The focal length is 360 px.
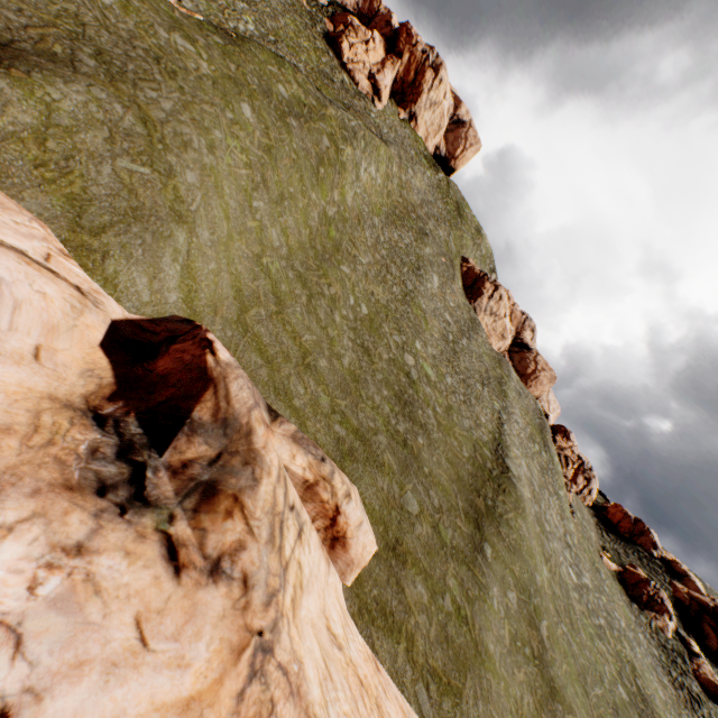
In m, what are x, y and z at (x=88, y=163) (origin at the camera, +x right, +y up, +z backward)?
(-8.74, 6.32, -11.59)

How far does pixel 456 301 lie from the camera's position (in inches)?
1927

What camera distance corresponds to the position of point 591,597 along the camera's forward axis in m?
33.1

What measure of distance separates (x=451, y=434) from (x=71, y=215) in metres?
25.5

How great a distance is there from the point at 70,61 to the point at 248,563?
57.5 feet

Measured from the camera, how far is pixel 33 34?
12.2 meters

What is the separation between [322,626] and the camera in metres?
9.77

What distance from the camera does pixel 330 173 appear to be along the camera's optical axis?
95.5 ft

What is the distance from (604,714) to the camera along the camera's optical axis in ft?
73.4

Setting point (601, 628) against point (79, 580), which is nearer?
point (79, 580)

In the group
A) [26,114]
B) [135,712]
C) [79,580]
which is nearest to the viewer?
[135,712]

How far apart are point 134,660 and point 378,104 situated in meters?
68.5

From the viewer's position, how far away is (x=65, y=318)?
887cm

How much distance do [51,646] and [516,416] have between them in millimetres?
43663

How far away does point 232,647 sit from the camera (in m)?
6.89

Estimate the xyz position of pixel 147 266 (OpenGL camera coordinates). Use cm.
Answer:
(-729, 319, -1237)

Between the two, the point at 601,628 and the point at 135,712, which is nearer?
the point at 135,712

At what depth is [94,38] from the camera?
1419 centimetres

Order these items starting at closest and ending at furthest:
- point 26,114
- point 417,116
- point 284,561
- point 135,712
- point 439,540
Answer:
point 135,712 < point 284,561 < point 26,114 < point 439,540 < point 417,116

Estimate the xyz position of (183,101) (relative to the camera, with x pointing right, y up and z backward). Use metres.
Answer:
(-7.95, 11.67, -16.27)

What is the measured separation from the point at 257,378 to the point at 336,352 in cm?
740

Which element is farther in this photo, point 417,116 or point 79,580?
point 417,116

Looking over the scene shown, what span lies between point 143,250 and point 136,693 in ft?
39.0
